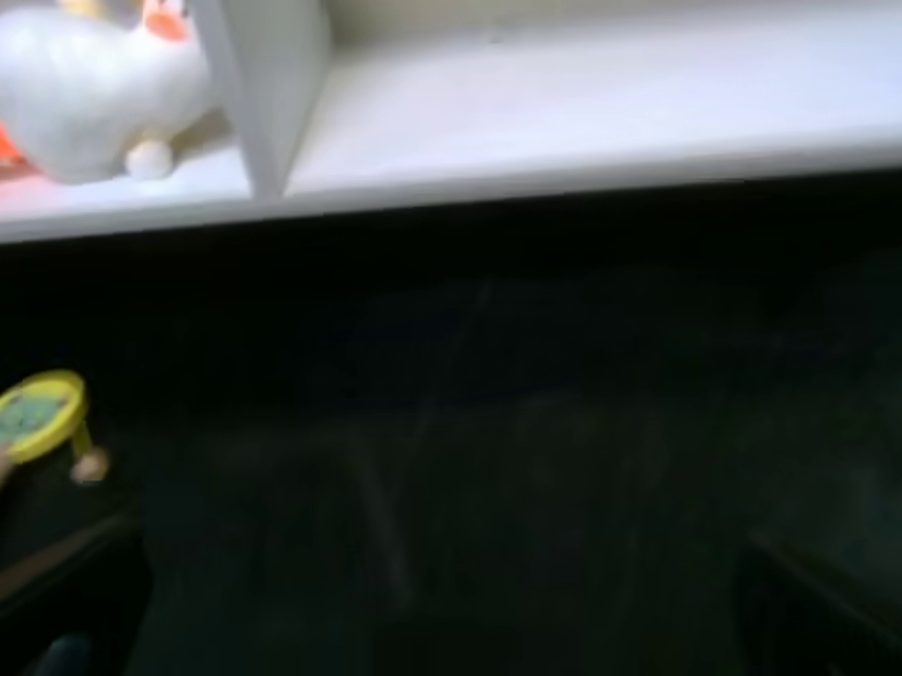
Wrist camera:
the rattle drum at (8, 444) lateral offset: 21 cm to the left
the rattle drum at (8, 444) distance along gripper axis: 13 cm
